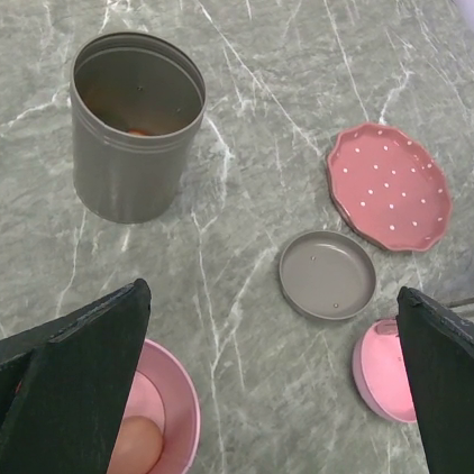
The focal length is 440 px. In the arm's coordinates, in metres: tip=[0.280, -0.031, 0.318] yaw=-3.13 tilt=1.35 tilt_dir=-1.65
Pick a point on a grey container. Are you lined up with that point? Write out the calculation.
Grey container: at (137, 85)
Going straight down, the gripper lands at: (174, 382)
Offset right in the picture ≈ -0.070 m
Offset up in the picture ≈ 0.260 m
Picture right, in the arm's axes = (cos(yaw), sin(yaw)) = (cos(-3.13), sin(-3.13)) = (-1.000, -0.012)
Picture up, in the arm's axes = (-sin(yaw), cos(yaw)) = (0.012, -1.000)
Move = offset right · picture right + offset up · picture up = -0.070 · (-1.000, -0.012) + 0.260 · (0.012, -1.000) = (0.073, -0.259) m
Target = tip + move = (0.280, -0.031) + (0.073, -0.259) = (0.353, -0.290) m
Distance to move = √(0.073² + (-0.259)²) = 0.269 m
Lined up (within 0.02 m)? 0.269 ≥ 0.02, so no
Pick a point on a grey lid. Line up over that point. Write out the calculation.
Grey lid: at (327, 273)
Going straight down, the gripper lands at: (174, 382)
Offset right in the picture ≈ 0.175 m
Offset up in the picture ≈ 0.149 m
Picture right, in the arm's axes = (cos(yaw), sin(yaw)) = (cos(-3.13), sin(-3.13)) = (-1.000, -0.012)
Picture up, in the arm's axes = (-sin(yaw), cos(yaw)) = (0.012, -1.000)
Move = offset right · picture right + offset up · picture up = 0.175 · (-1.000, -0.012) + 0.149 · (0.012, -1.000) = (-0.173, -0.151) m
Target = tip + move = (0.280, -0.031) + (-0.173, -0.151) = (0.107, -0.182) m
Distance to move = √((-0.173)² + (-0.151)²) = 0.230 m
Lined up to begin with (within 0.02 m)? 0.230 ≥ 0.02, so no
